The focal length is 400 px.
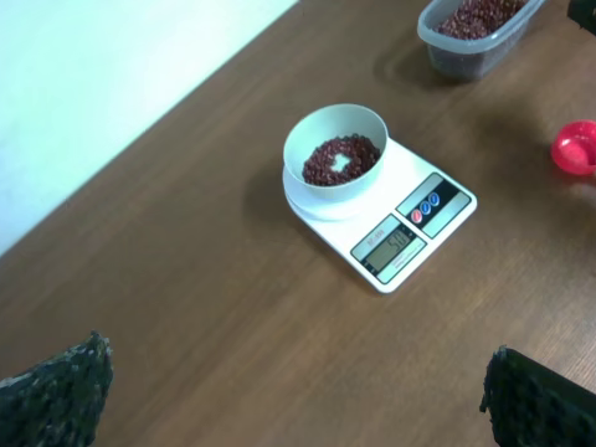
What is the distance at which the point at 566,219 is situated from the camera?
0.423 meters

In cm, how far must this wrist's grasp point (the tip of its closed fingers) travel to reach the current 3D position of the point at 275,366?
36.0

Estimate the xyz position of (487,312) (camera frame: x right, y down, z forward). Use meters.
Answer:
(0.190, 0.089, 0.400)

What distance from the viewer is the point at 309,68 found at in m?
0.665

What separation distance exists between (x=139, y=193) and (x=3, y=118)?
0.664 feet

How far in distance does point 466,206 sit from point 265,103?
362 mm

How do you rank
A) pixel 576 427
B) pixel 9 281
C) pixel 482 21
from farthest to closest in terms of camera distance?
pixel 9 281 → pixel 482 21 → pixel 576 427

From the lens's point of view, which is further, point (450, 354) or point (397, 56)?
point (397, 56)

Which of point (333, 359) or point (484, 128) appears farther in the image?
point (484, 128)

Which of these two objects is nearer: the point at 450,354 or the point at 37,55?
the point at 450,354

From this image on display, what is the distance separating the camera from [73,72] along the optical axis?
0.588 metres

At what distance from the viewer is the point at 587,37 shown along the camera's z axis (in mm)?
534

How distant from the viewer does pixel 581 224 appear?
41.6 cm

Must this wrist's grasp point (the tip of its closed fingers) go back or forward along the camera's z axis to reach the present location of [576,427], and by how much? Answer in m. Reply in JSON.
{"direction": "back", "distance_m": 0.028}

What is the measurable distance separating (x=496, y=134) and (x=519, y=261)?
17.3 cm

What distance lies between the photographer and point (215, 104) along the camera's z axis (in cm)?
68.8

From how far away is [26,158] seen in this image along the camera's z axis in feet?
1.984

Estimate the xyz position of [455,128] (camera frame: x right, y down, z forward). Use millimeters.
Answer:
(205, -124, 521)

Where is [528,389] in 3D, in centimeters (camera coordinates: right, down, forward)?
(4.7, 3.4, 8.1)

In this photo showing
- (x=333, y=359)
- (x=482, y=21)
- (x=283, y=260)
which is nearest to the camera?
(x=333, y=359)

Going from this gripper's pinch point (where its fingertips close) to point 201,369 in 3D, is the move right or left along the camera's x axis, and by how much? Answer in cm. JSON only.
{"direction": "left", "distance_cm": 10.9}

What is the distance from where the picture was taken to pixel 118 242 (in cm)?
59.3

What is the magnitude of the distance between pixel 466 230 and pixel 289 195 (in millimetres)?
208

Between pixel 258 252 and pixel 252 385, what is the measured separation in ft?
0.523

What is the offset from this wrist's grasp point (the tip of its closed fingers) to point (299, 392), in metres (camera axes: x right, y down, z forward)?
(0.001, 0.140, 0.318)

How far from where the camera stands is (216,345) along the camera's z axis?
1.529 feet

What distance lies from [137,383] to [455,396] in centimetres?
35.1
